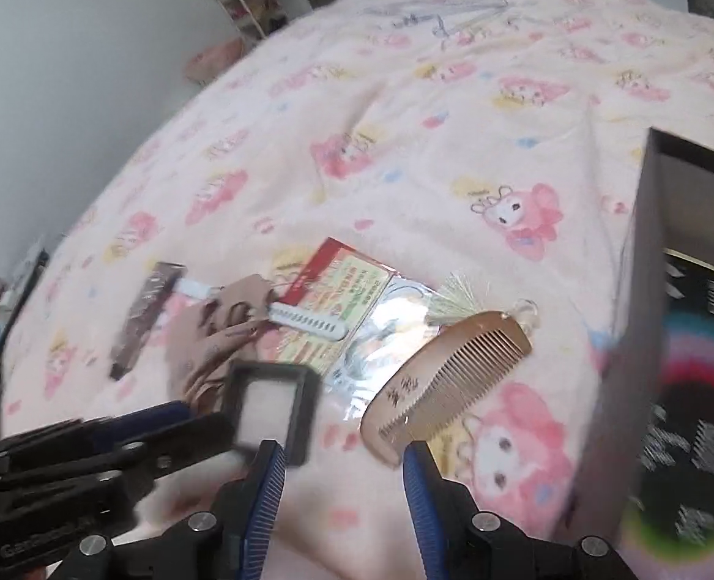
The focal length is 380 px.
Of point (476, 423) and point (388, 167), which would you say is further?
point (388, 167)

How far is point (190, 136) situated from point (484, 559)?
28.35 inches

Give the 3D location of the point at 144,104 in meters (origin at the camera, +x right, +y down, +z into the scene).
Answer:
(-1.055, -0.997, 1.528)

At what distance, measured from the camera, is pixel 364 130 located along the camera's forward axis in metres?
0.42

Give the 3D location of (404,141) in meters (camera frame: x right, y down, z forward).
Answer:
(0.050, -0.160, 0.377)

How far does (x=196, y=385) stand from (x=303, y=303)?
10.5 centimetres

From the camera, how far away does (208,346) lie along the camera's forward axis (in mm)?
275

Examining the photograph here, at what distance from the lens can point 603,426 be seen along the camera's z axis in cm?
15.8

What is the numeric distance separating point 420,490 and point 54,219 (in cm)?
191.3

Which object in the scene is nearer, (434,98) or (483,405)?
(483,405)

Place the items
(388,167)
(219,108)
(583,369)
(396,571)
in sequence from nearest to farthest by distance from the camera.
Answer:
(396,571) < (583,369) < (388,167) < (219,108)

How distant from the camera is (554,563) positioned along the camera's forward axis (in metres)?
0.06

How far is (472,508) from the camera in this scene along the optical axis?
0.247 ft

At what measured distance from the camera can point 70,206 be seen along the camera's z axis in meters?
1.36

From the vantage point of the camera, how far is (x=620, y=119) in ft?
0.95

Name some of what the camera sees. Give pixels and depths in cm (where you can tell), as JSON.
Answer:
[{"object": "white wall", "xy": [11, 87]}, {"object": "amber toothed comb", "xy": [445, 386], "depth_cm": 21.4}, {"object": "black printed sleeve", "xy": [696, 421]}]

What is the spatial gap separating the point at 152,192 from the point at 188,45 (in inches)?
69.47

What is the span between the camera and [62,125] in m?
1.22
